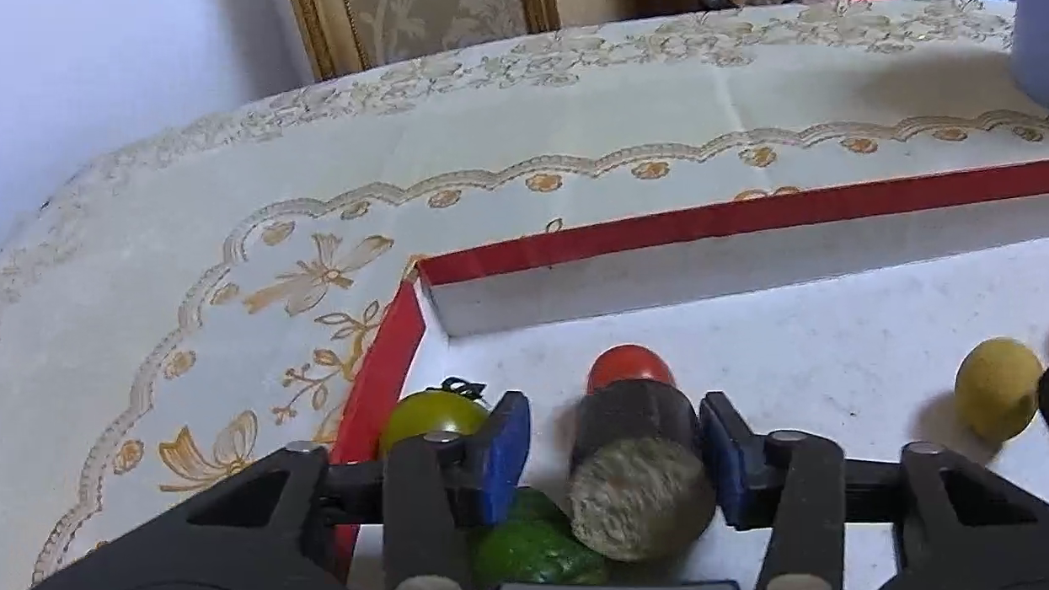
On the horizontal interval spanning the centers of the green tomato at column 431, row 410 and the freed dark stub, which end, right or left, is the freed dark stub at?
right
Suppose a toy car drives from the yellowish round fruit at column 998, row 377 straight to the photo's right side. Does it have to cross the middle of the photo?
no
To start with the leftmost of the two items in the image, which should the arm pick up, the green tomato at column 431, row 410 or the freed dark stub?
the green tomato
Would turning the camera left swing it away from or toward the yellowish round fruit at column 998, row 377?
away from
